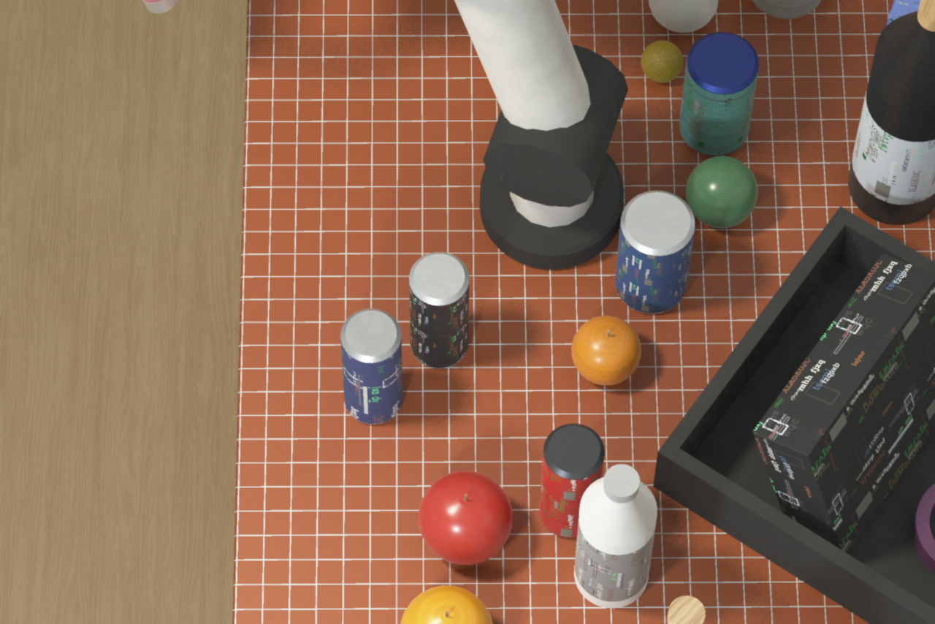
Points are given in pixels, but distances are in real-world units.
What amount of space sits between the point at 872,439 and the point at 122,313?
141.1 centimetres

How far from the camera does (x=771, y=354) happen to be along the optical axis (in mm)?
3171

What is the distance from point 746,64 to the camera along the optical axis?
3171 mm

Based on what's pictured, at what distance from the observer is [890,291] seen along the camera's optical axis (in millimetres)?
3026

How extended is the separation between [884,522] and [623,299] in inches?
12.45

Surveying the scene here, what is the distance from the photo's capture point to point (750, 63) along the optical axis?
10.407 ft

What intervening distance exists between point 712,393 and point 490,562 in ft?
0.810

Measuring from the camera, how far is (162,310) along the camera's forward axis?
4207 mm

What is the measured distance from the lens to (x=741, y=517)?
9.993 ft

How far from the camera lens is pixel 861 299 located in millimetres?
3030

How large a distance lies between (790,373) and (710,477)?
0.572 ft

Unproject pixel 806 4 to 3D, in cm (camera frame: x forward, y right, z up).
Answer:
(332.1, 32.4, 29.4)

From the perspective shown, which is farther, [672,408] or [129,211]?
[129,211]

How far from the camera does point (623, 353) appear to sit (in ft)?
10.219

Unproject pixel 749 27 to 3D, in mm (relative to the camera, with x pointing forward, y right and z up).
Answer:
(3333, 270, 272)

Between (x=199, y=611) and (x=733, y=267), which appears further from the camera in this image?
(x=199, y=611)
